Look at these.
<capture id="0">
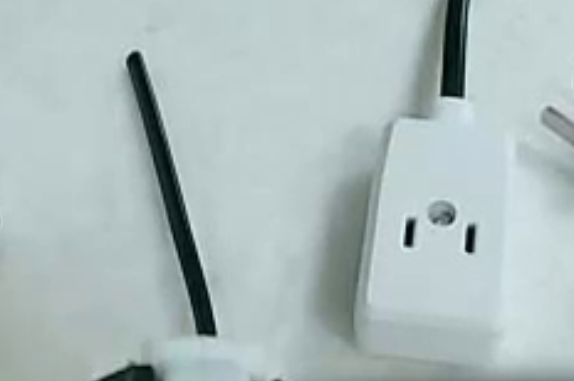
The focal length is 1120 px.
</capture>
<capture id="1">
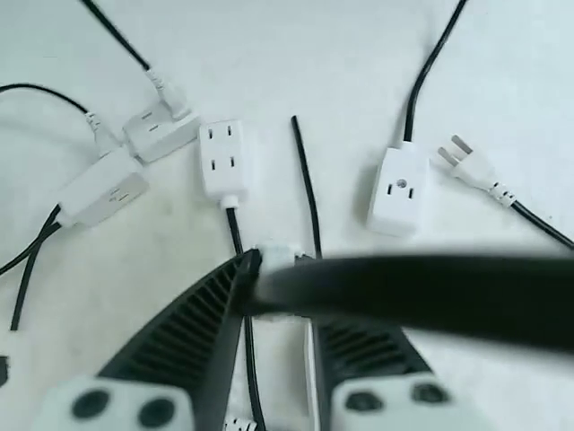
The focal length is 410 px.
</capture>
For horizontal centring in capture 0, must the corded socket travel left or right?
left
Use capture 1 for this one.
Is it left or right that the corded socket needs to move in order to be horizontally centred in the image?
right
